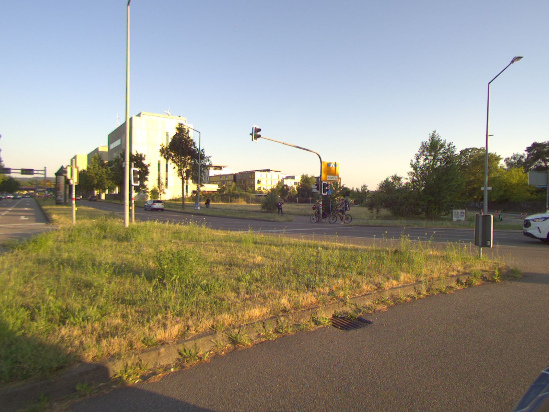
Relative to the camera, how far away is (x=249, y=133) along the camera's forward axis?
71.0 ft

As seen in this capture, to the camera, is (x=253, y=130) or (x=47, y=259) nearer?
(x=47, y=259)

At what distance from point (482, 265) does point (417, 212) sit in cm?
2667

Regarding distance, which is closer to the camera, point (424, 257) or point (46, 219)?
point (424, 257)

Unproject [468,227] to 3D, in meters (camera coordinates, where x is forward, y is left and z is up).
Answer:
(21.02, -12.09, -1.28)

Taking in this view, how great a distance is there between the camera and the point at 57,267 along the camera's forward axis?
5937 mm

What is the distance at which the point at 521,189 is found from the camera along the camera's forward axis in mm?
64173

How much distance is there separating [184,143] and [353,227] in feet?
96.3

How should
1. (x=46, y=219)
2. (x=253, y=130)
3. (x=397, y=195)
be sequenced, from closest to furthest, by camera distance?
1. (x=253, y=130)
2. (x=46, y=219)
3. (x=397, y=195)

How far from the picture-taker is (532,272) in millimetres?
7365

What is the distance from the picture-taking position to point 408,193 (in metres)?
30.2

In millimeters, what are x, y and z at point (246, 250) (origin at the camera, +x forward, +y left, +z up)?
(8592, 694, -1083)

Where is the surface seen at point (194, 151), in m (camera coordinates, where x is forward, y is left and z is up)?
(44.12, 10.28, 6.72)

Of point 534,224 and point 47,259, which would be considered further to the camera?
point 534,224

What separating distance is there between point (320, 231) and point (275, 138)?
8235mm

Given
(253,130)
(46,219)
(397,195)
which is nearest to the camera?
(253,130)

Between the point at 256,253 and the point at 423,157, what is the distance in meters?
28.0

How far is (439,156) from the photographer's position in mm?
31846

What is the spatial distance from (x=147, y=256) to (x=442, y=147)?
3044cm

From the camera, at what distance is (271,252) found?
843cm

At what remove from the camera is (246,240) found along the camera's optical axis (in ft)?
30.6

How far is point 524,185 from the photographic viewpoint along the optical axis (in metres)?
63.5

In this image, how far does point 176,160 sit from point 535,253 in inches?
1671
